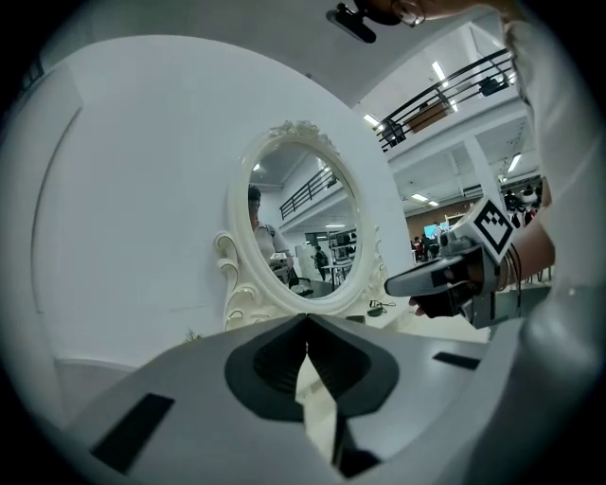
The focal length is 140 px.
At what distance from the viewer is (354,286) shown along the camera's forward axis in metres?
0.470

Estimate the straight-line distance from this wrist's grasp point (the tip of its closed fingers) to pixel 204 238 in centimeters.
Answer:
31.6

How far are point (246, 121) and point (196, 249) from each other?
1.501 feet

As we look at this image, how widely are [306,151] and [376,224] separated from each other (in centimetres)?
42.1

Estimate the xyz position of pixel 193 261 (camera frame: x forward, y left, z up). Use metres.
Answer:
(0.281, 0.255, -0.041)

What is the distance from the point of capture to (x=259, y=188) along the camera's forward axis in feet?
1.252

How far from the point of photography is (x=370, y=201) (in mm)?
605

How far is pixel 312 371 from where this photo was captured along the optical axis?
0.242 m

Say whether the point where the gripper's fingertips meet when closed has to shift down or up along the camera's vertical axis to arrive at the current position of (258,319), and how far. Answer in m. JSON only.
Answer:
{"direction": "down", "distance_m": 0.120}

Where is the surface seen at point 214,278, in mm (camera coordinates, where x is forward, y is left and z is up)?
(296, 208, -79)

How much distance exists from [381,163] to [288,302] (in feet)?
3.334

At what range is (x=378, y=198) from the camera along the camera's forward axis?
665 millimetres

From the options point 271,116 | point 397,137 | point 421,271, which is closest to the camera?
point 421,271

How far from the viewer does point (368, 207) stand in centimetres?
57.1

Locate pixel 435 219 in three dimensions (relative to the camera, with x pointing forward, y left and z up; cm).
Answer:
(364.6, -428.6, 81.4)

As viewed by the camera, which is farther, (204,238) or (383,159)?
(383,159)

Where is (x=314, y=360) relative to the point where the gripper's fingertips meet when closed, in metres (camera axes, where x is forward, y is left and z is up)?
(-0.017, -0.001, -0.037)

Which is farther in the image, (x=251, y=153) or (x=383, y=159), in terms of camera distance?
(x=383, y=159)

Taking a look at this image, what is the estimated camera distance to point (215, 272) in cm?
29.8

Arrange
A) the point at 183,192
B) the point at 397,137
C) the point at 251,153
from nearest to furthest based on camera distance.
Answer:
the point at 183,192 < the point at 251,153 < the point at 397,137

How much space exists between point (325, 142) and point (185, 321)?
719 millimetres

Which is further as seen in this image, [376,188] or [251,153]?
[376,188]

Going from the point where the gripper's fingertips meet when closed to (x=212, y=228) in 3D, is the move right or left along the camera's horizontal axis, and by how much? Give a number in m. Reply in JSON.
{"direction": "left", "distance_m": 0.229}

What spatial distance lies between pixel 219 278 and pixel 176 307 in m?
0.126

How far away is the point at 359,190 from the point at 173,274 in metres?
0.672

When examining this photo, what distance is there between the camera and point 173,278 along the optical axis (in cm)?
25.3

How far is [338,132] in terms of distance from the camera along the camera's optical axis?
0.600 metres
